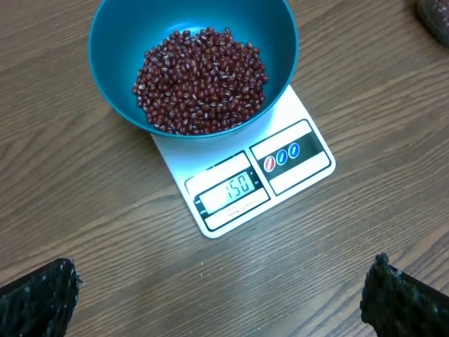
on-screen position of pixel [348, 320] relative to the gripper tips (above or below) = below
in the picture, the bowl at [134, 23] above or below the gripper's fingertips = above
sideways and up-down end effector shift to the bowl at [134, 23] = 3.3 in left, then 2.7 in up
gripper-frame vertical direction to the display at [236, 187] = down
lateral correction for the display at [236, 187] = right
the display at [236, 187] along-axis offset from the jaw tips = 7.5 in
